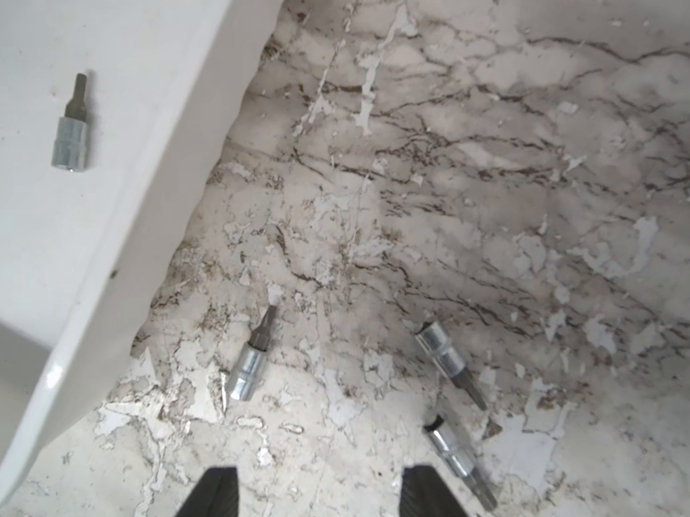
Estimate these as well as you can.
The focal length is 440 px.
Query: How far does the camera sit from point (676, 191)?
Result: 15.6 cm
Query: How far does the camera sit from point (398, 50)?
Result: 15.6 cm
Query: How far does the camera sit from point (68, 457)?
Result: 16.7 cm
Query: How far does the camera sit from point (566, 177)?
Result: 15.7 cm
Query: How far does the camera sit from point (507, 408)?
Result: 16.0 cm
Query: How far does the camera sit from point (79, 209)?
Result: 16.1 cm
